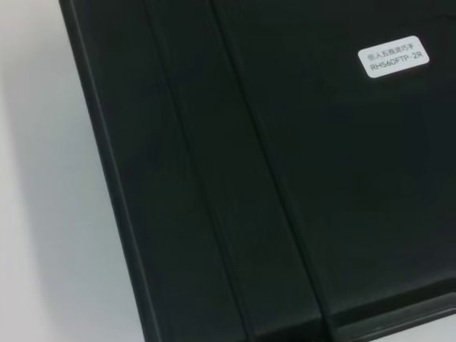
Let me know the length of the label seen at column 393, row 60.
2.8 cm
Hey, how wide's the label seen at column 393, row 60?
1.4 cm
How much is the distance from the label seen at column 393, row 60 to the ribbed lid seen at column 278, row 202?
[A] 8.2 cm [B] 11.5 cm [C] 4.2 cm [D] 5.8 cm
[A] 8.2 cm
